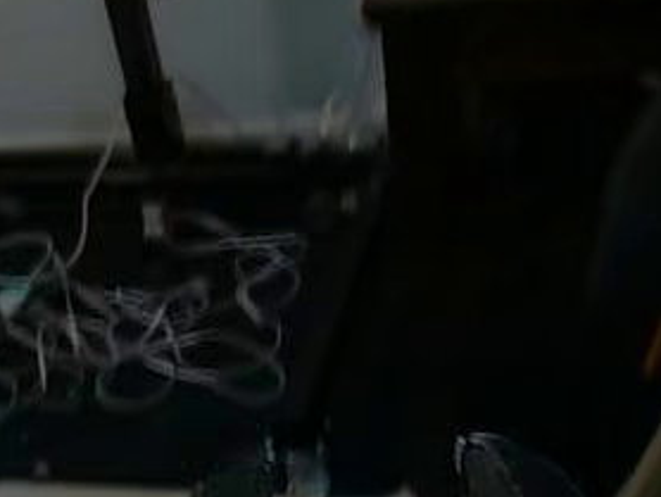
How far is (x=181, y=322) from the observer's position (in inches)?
58.07

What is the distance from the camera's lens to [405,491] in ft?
3.780

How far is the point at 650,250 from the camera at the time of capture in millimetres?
531

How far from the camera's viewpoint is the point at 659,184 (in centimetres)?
52.8

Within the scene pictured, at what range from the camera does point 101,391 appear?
1.364 m

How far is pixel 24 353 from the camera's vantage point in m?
1.448

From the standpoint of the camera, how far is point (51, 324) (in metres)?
1.490

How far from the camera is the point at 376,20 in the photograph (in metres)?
0.666

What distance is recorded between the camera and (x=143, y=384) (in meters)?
1.371
